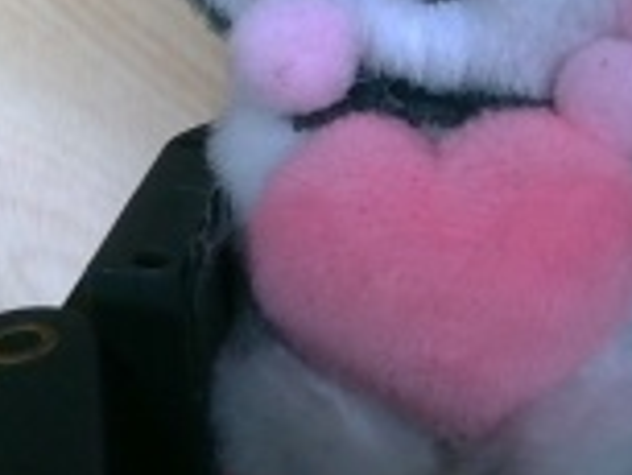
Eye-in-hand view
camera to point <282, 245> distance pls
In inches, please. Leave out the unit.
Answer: 3.1
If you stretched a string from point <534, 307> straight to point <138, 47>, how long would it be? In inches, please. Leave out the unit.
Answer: 5.3
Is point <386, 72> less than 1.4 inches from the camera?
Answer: no
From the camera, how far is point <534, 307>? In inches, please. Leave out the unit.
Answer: 2.9
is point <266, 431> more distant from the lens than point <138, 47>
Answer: no
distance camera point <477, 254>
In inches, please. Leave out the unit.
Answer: 2.9
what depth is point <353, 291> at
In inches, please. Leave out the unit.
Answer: 3.0
